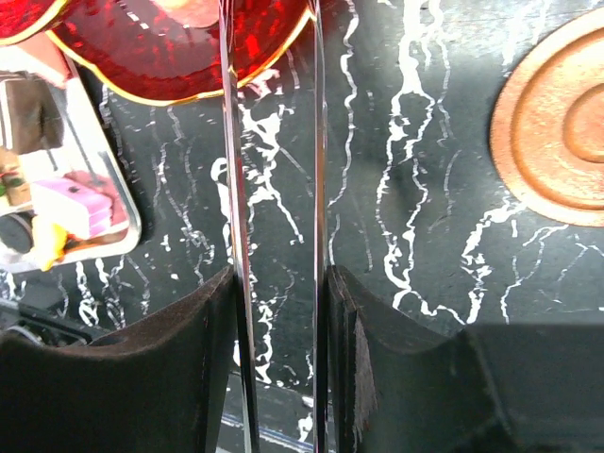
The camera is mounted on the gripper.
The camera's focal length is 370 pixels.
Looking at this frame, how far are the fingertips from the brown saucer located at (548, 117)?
163 mm
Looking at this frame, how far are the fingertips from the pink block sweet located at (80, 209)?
254 mm
